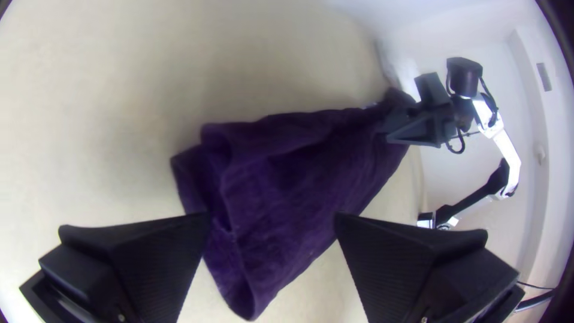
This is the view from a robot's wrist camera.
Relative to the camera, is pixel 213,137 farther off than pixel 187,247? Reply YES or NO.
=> YES
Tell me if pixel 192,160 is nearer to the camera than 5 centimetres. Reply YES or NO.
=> NO
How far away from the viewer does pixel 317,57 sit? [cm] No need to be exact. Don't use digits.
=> twenty-seven centimetres
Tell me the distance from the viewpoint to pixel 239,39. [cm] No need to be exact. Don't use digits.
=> eighteen centimetres
